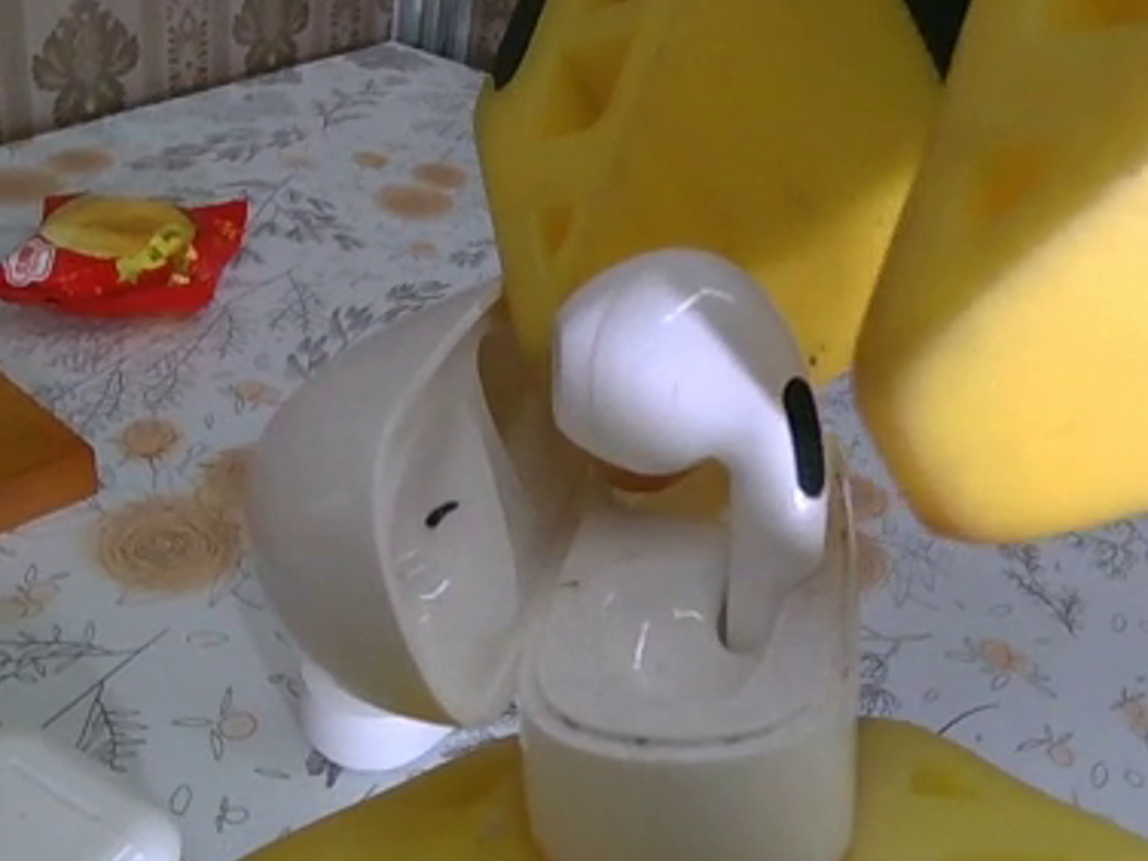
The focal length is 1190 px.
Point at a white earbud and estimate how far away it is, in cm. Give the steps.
Location: (679, 377)
Edge pixels: (597, 275), (818, 564)
Apparent size = √((818 - 597)² + (564 - 275)²) = 364 px
Physical size ≈ 2.4 cm
Distance = focal length × physical size / apparent size = 1190 × 2.4 / 364 = 7.8 cm
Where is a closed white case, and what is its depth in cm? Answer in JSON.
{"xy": [22, 847], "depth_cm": 24.8}
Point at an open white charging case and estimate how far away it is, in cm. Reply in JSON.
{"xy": [679, 804], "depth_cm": 6.2}
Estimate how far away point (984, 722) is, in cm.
36.6
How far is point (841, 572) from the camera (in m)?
0.079
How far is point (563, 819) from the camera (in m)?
0.066
